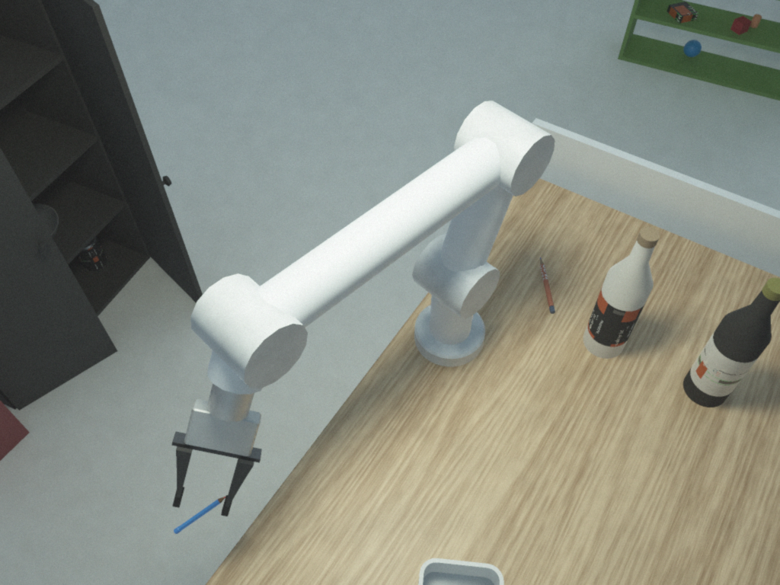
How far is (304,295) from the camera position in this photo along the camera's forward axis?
0.87 m

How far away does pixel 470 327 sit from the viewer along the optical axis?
4.187 ft

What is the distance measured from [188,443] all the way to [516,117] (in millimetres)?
638

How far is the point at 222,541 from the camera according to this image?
1722 millimetres

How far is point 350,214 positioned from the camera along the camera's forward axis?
2380mm

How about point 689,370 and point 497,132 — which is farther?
point 689,370

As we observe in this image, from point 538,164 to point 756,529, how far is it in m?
0.67

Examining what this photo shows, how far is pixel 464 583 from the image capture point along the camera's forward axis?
1.06 metres

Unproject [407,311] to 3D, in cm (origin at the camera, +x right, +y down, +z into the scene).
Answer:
(5.4, 5.9, 213.5)

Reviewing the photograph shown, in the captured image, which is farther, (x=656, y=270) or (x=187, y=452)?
(x=656, y=270)

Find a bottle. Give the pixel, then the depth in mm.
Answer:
[621,298], 1163 mm

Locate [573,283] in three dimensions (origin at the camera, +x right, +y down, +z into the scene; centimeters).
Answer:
(36.7, -1.7, 140.8)

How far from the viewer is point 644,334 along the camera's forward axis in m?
1.33

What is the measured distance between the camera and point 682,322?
135.0 cm

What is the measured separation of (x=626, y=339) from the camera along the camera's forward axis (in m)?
1.26

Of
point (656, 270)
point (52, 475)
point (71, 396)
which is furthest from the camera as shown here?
point (71, 396)

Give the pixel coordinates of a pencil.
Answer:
(198, 515)

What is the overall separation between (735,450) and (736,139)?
1779 millimetres

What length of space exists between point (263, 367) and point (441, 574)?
46.3cm
